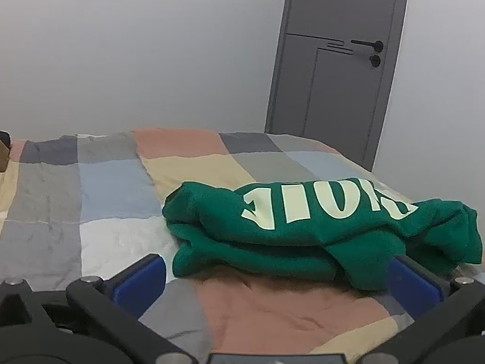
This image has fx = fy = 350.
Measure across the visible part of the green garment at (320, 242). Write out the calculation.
Actual span: about 13.0 cm
Edge pixels: (318, 279), (326, 181)
Span in pixels = sqrt((326 - 318)^2 + (279 - 181)^2) = 98 px
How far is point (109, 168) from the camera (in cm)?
76.1
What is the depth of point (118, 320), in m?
0.073
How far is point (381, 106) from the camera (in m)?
1.418
